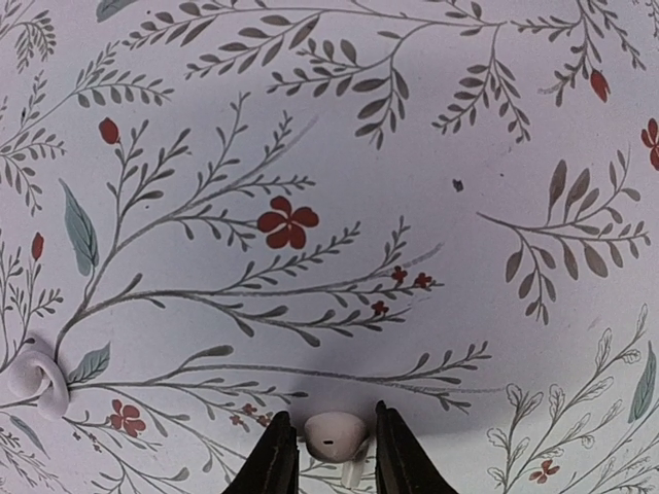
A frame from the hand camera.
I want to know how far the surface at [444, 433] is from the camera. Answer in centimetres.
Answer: 9.3 cm.
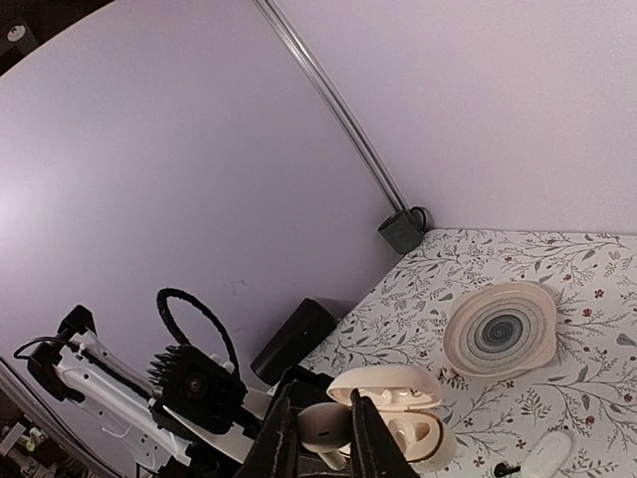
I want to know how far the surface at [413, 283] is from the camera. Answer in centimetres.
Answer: 72.3 cm.
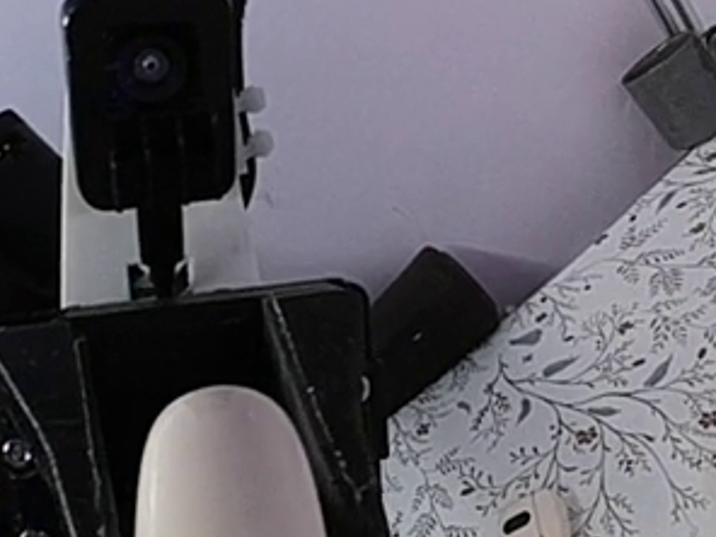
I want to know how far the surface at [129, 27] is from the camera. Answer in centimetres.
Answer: 15.9 cm.
